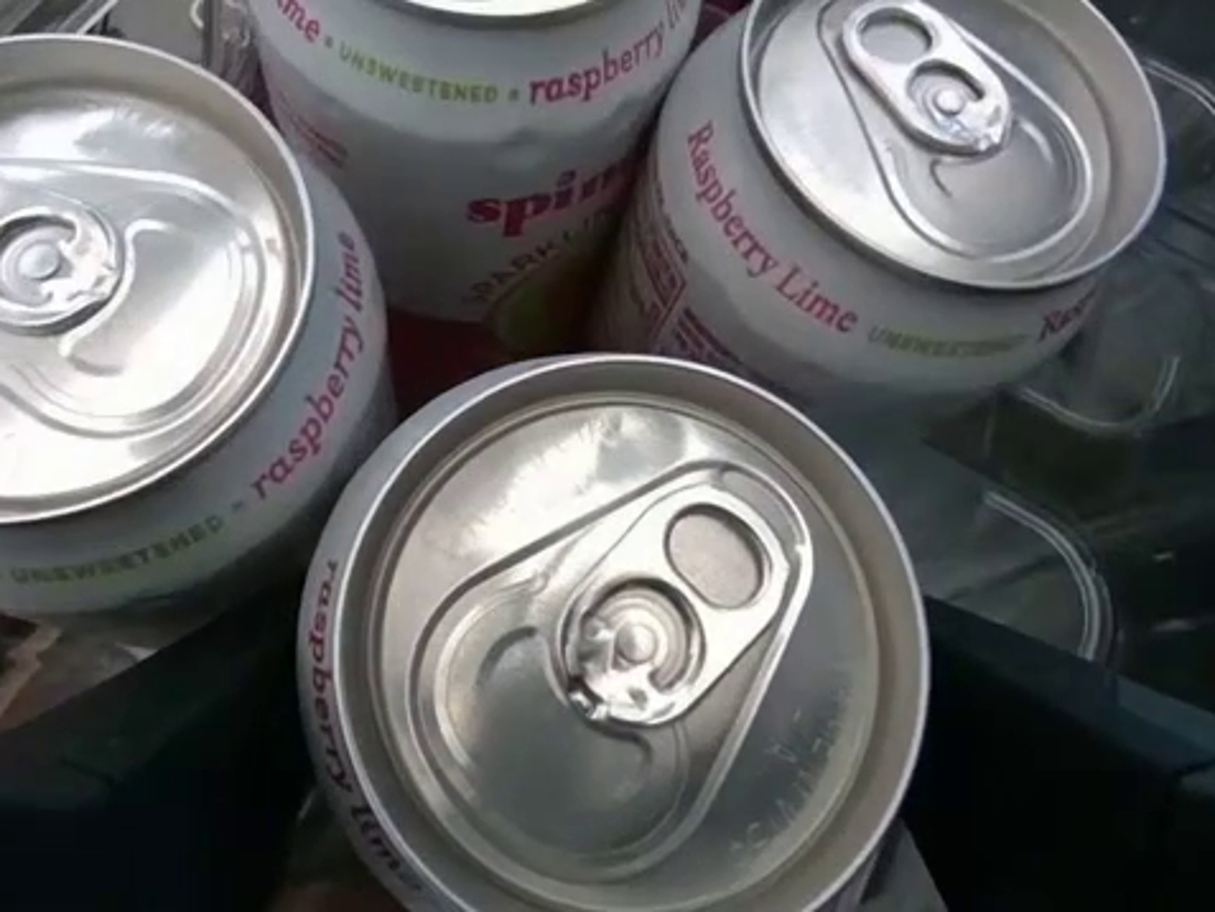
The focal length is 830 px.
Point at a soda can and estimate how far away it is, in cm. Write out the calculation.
Pixel: (900, 187)
Edge pixels: (664, 117), (1109, 262)
Apparent size = √((1109 − 664)² + (262 − 117)²) = 468 px
True size ≈ 5.7 cm
Depth = focal length × true size ÷ apparent size = 830 × 5.7 ÷ 468 = 10.1 cm
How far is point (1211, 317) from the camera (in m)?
0.241
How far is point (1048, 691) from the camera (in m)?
0.070
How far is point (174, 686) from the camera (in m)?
0.072
